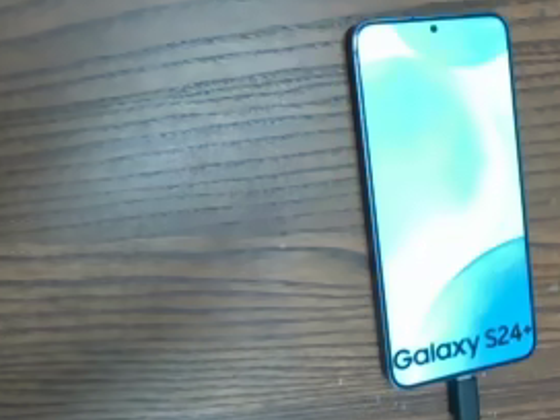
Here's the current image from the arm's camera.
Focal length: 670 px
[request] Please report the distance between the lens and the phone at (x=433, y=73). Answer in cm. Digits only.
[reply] 28.2
